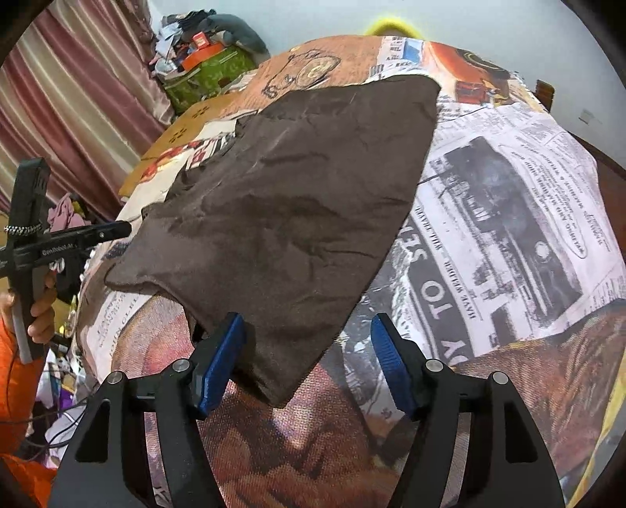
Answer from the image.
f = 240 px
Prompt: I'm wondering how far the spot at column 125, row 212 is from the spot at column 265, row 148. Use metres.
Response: 0.345

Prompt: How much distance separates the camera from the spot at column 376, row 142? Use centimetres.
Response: 18.9

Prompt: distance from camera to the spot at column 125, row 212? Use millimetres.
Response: 375

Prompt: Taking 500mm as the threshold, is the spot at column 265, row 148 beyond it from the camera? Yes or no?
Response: No.

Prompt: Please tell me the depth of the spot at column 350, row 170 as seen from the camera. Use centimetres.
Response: 18.8

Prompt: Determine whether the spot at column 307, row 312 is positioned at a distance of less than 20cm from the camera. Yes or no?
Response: Yes.

